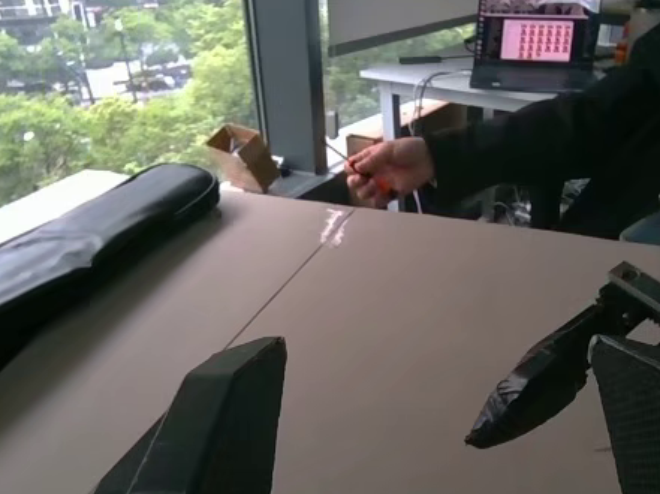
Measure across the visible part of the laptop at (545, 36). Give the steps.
Real span: about 23.1 cm
Endpoints: (478, 31), (596, 40)
Span in the image = sqrt((596 - 478)^2 + (40 - 31)^2) = 118 px
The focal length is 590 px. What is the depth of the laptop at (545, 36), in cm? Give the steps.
Depth = focal length * real span / span in the image = 590 * 23.1 / 118 = 115.5 cm
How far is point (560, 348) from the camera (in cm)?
18.7
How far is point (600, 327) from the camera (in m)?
0.191
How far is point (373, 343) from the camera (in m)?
0.432
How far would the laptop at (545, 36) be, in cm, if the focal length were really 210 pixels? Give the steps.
Depth = focal length * real span / span in the image = 210 * 23.1 / 118 = 41.1 cm
